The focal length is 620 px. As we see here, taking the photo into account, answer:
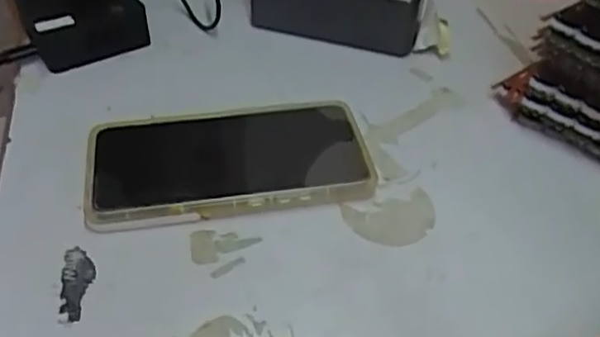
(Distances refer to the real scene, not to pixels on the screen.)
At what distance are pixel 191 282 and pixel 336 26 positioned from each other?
0.810 ft

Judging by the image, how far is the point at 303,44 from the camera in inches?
19.67

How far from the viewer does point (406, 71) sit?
482mm

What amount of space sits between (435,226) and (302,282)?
0.287ft

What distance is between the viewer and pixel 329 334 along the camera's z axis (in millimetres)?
304

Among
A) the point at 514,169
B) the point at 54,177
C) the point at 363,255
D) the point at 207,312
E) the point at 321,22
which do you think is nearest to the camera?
the point at 207,312

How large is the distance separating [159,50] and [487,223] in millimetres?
276

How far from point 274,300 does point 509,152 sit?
0.19 metres

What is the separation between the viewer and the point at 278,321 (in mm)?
307

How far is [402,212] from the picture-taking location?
36.6cm

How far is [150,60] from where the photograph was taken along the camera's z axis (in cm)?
48.0

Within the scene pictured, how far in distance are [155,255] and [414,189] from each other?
6.14 inches

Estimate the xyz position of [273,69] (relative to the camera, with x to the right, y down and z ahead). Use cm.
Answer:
(-2.2, -8.1, 50.9)

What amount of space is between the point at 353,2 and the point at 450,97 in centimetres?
10.2

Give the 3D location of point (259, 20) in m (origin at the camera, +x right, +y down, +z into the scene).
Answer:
(-0.032, -0.120, 0.506)

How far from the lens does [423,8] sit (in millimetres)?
480

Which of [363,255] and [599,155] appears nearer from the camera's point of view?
[363,255]

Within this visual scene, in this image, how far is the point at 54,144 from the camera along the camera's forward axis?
43.2 cm

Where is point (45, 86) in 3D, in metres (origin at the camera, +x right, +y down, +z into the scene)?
(-0.187, -0.060, 0.457)

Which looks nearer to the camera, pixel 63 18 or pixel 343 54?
pixel 63 18

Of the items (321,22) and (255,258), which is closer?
(255,258)

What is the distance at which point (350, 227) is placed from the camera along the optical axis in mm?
355

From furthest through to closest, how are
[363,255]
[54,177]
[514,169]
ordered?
[54,177], [514,169], [363,255]
